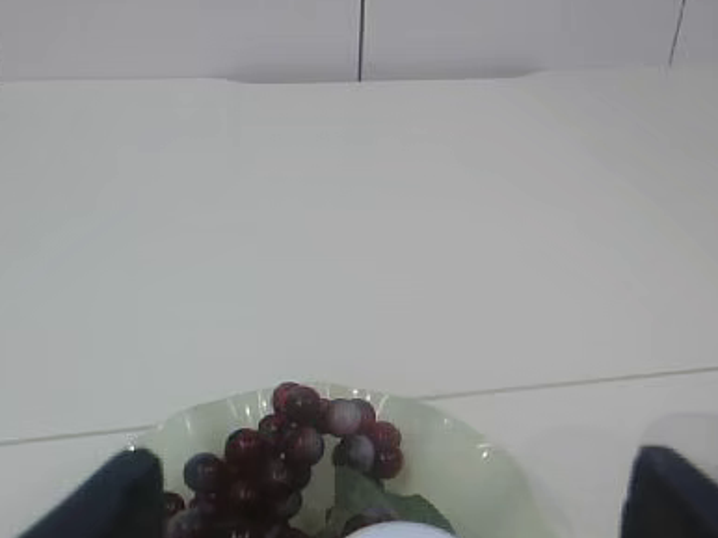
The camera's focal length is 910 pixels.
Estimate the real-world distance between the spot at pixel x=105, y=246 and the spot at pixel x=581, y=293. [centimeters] Close to 36.6 cm.
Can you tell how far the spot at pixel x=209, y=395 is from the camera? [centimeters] I'd estimate 56.3 cm.
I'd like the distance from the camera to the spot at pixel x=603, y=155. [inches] It's roughly 35.4 in from the lens.
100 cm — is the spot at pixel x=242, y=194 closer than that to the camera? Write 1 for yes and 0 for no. 1
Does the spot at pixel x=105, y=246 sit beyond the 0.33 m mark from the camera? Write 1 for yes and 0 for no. 1
